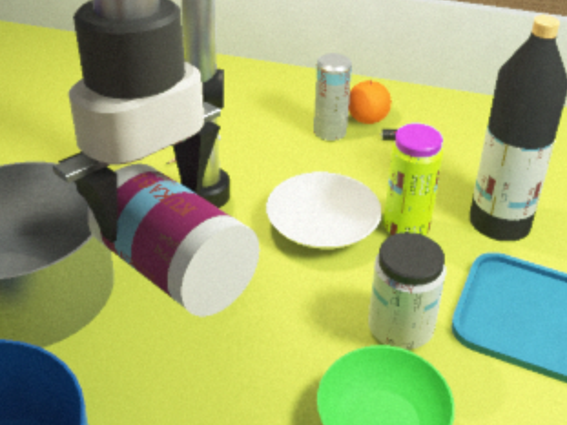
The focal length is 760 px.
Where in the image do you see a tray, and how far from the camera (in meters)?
[538,320], 0.920 meters

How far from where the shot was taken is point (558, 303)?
3.084 feet

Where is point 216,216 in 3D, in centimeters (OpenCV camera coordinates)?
(-4.5, 0.2, 52.7)

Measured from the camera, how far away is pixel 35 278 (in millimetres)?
823

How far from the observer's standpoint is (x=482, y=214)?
102.3 cm

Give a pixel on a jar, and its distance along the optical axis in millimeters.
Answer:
[407,290], 824 millimeters

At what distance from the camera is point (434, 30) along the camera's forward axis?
1272 mm

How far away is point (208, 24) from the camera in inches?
36.03

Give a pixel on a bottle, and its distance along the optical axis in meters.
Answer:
[179,241], 0.513 meters

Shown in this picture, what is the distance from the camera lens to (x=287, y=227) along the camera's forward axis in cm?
103.4

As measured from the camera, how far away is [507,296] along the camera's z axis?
0.949 m

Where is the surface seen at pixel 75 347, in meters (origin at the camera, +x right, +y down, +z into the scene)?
(-0.228, 0.146, 0.891)

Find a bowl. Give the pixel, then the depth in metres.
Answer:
[385,405], 0.828 metres

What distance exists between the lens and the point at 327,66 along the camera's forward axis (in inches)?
44.06
